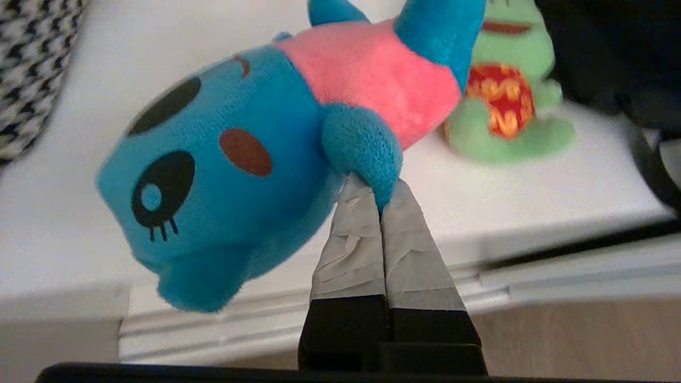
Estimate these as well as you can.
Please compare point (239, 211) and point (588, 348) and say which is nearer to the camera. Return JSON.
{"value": "point (239, 211)"}
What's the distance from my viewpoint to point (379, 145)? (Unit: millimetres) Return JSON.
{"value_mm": 123}
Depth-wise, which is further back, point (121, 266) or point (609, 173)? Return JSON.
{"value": "point (609, 173)"}
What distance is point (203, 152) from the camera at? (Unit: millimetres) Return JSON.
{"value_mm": 128}
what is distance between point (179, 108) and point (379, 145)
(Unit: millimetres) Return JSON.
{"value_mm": 82}
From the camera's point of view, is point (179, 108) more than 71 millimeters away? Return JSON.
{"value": true}
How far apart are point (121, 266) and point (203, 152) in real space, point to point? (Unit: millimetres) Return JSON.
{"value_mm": 178}
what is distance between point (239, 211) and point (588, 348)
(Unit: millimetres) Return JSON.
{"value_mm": 1058}
